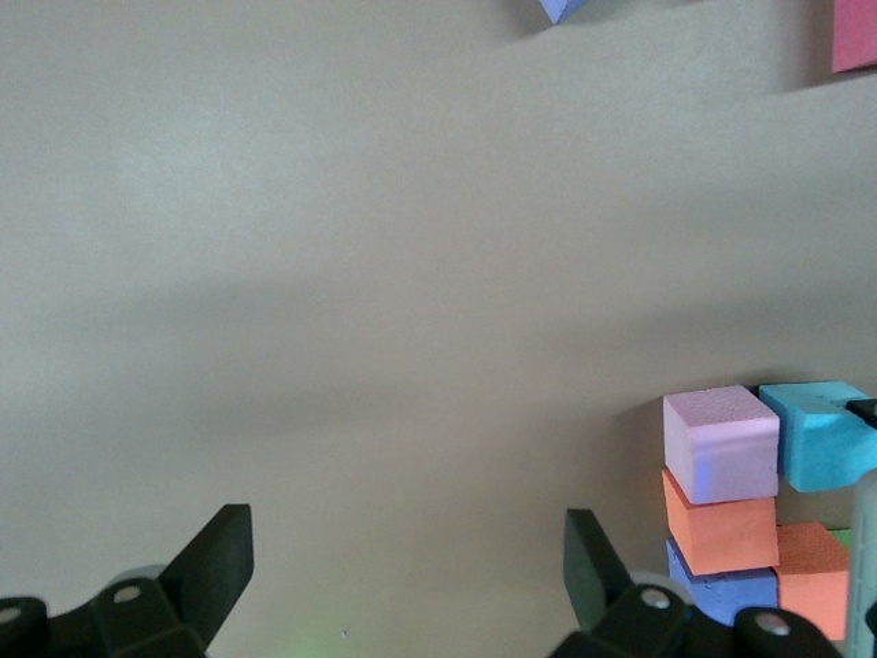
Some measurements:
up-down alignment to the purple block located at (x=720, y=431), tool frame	0.9 inches down
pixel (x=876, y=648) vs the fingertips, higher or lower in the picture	lower
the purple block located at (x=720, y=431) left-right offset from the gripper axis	8.0 inches to the right
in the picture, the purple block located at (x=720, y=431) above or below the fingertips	above
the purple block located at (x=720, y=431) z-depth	14.4 inches
